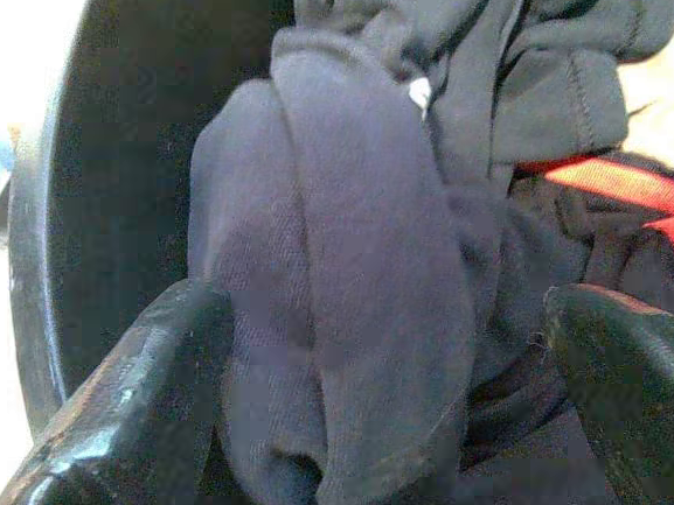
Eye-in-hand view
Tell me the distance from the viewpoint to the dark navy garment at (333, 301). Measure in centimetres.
approx. 10.2 cm
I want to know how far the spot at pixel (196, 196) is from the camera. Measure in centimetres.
approx. 14.3 cm
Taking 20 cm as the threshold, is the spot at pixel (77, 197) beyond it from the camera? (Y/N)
N
